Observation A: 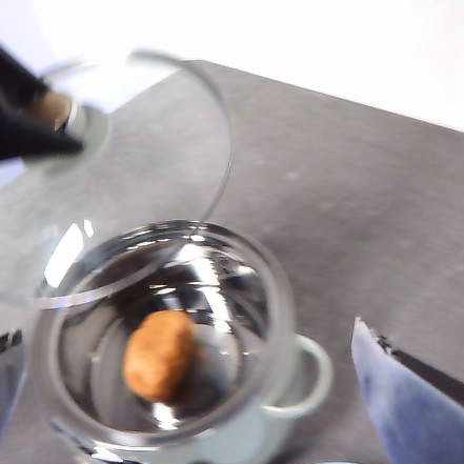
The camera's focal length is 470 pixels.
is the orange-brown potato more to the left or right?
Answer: Left.
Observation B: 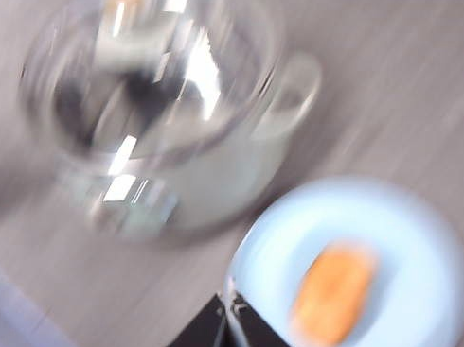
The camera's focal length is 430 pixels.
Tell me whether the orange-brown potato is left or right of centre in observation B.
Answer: Right.
